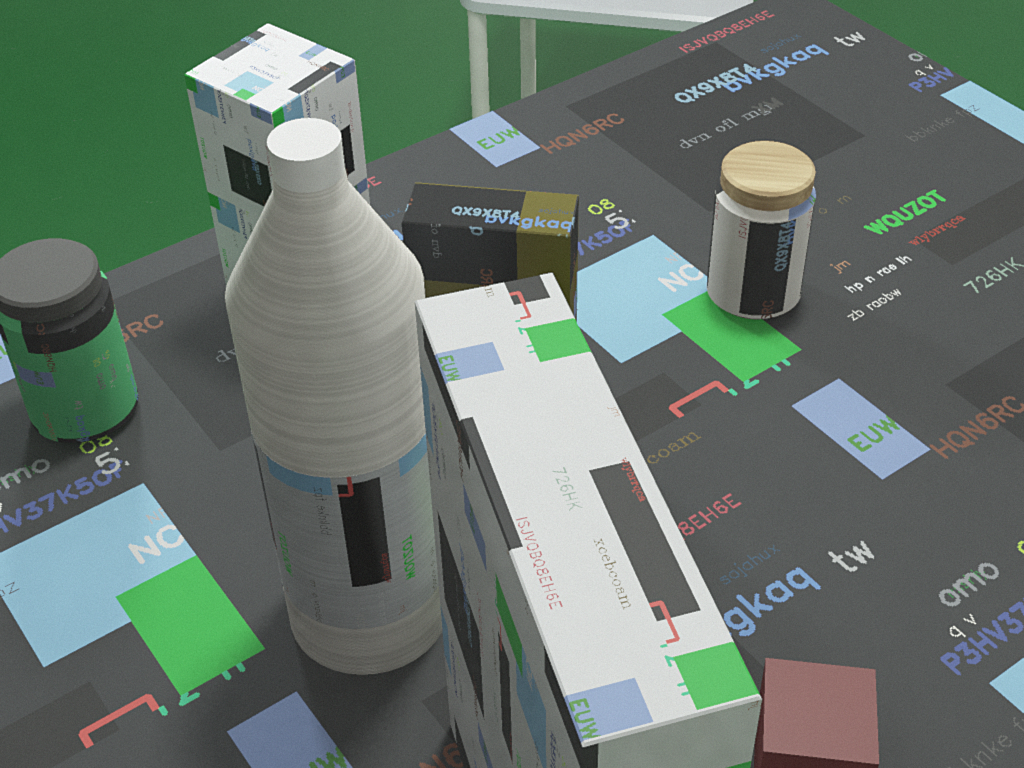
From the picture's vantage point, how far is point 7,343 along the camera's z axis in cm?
86.2

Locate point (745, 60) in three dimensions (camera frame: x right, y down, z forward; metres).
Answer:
(0.192, -0.266, 1.216)

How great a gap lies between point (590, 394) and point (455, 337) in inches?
2.27

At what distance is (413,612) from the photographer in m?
0.77

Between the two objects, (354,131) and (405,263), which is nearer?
(405,263)

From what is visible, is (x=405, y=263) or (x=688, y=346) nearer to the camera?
(x=405, y=263)

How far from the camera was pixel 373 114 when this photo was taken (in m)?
2.81

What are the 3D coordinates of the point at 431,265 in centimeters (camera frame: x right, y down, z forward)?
(-4.4, -6.5, 81.6)

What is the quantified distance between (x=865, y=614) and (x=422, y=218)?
324 mm

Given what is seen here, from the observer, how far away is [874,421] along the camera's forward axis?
91.5 cm

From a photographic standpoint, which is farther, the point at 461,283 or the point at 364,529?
the point at 461,283

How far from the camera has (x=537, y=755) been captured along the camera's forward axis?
19.90 inches

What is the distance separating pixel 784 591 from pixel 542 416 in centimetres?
35.2

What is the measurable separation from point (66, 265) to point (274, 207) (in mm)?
289

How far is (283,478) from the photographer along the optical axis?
0.69m

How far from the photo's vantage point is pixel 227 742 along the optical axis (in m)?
0.76

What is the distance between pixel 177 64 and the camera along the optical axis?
9.691 feet
